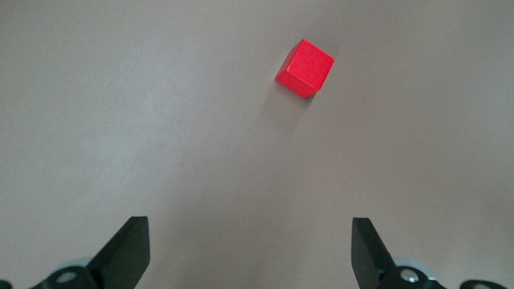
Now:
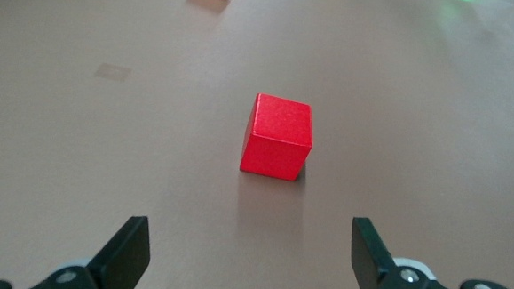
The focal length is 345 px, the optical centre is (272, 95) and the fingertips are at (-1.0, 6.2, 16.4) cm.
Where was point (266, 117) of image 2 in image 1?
[299, 60]
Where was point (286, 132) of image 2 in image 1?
[307, 76]
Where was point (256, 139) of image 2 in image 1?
[287, 72]
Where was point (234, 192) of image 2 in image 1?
[265, 92]
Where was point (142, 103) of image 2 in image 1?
[229, 9]
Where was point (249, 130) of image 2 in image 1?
[286, 62]
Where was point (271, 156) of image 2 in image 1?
[294, 83]
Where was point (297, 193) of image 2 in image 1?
[303, 106]
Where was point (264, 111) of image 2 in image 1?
[301, 55]
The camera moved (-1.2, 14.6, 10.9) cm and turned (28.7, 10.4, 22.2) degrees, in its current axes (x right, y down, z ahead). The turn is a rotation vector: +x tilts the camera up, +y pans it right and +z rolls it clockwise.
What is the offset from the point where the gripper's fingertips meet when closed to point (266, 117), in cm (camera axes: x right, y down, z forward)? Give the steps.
Same point in image 1: (299, 60)
Lens distortion: small
With the camera's turn undone = (299, 60) rotated by (-28.7, -10.4, -22.2) degrees = (255, 241)
Shift in y = 241 - 117 = 124 px
Pixels from centre = 241 - 95 = 146 px
Depth = (focal length × move down - pixels from centre × move ahead) / shift = (345 × 14.6 - 146 × 10.9) / 124 = (5037 - 1591.4) / 124 = 3445.6 / 124 = 27.8 cm
Right of the camera = (x - centre x) × depth / focal length = (266 - 272) × 27.8 / 345 = -0.5 cm
Down from the camera = (y - centre y) × depth / focal length = (117 - 95) × 27.8 / 345 = 1.8 cm
Offset = (right, down, depth) - fingertips = (-0.5, 1.8, 27.8) - (-1.0, 6.2, 16.4) = (0.5, -4.4, 11.4) cm
Between the fingers? no
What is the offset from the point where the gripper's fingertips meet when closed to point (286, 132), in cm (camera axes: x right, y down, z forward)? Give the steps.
Same point in image 1: (307, 76)
Lens distortion: small
With the camera's turn undone = (307, 76) rotated by (-28.7, -10.4, -22.2) degrees = (270, 255)
Shift in y = 255 - 132 = 123 px
Pixels from centre = 255 - 95 = 160 px
Depth = (focal length × move down - pixels from centre × move ahead) / shift = (345 × 14.6 - 160 × 10.9) / 123 = (5037 - 1744) / 123 = 3293 / 123 = 26.8 cm
Right of the camera = (x - centre x) × depth / focal length = (286 - 272) × 26.8 / 345 = 1.1 cm
Down from the camera = (y - centre y) × depth / focal length = (132 - 95) × 26.8 / 345 = 2.9 cm
Offset = (right, down, depth) - fingertips = (1.1, 2.9, 26.8) - (-1.0, 6.2, 16.4) = (2.1, -3.3, 10.4) cm
Between the fingers? no
